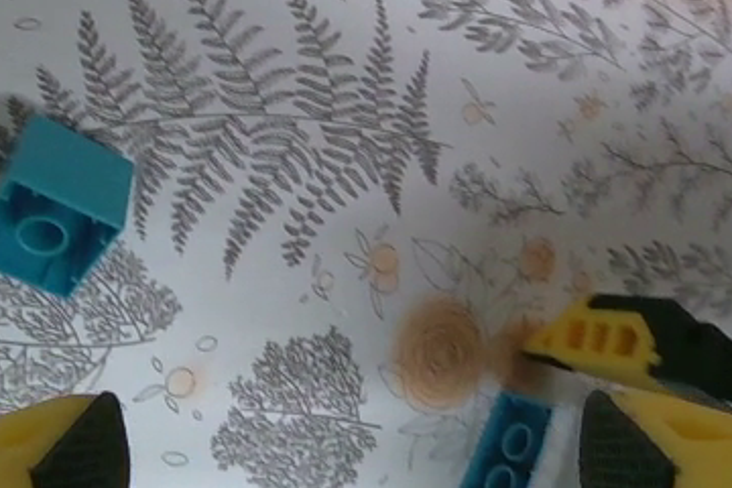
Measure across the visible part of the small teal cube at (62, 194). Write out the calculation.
Real size ≈ 4.3 cm
Edges: (17, 280), (93, 138)
Size in the image = sqrt((93 - 17)^2 + (280 - 138)^2) = 161 px
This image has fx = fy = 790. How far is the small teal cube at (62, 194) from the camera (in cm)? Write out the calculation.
Depth = focal length * real size / size in the image = 790 * 4.3 / 161 = 21.1 cm
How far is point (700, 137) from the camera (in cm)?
37.2
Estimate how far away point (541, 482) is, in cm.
26.3
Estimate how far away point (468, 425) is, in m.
0.294
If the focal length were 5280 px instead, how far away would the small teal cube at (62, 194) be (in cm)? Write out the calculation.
Depth = focal length * real size / size in the image = 5280 * 4.3 / 161 = 141.0 cm
